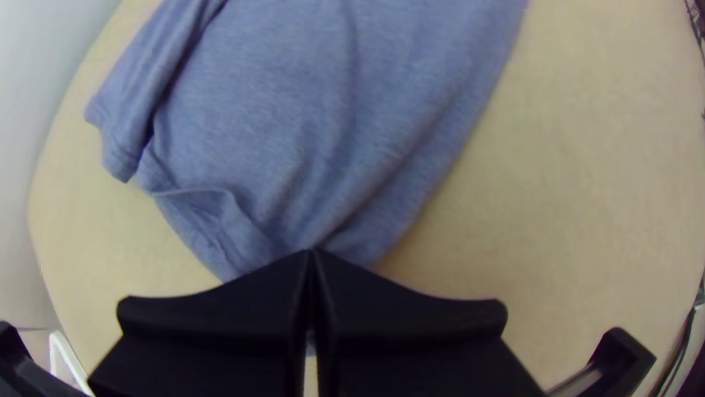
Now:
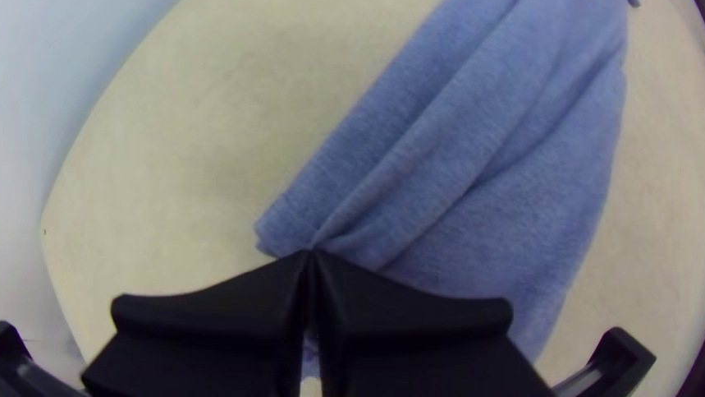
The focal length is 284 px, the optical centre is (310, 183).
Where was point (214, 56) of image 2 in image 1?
[103, 67]
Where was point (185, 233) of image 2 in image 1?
[84, 167]
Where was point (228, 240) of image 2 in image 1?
[97, 162]
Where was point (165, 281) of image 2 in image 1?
[76, 201]
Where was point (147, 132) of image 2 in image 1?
[75, 121]
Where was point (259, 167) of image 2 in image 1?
hidden
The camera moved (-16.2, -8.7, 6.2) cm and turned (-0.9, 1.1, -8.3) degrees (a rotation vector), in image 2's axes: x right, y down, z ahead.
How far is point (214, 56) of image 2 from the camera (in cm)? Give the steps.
Match in image 1: (103, 67)
Lens distortion: too large to triangulate
Estimated depth ≈ 18.6 cm
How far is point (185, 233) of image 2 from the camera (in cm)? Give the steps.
Match in image 1: (84, 167)
Lens distortion: too large to triangulate
Estimated depth ≈ 16.4 cm
